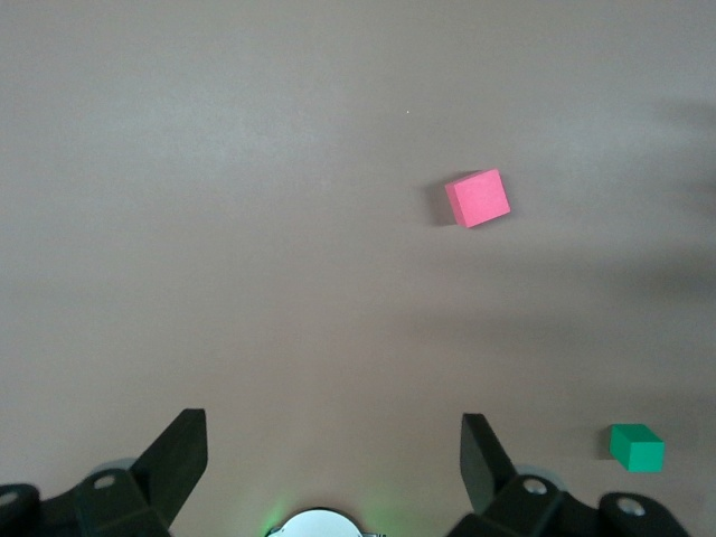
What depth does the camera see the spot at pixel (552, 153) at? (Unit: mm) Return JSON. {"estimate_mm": 601}
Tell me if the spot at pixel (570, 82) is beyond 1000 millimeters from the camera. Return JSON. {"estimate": false}
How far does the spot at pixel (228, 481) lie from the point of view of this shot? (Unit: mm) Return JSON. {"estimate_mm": 708}
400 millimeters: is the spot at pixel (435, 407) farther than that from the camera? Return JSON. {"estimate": true}
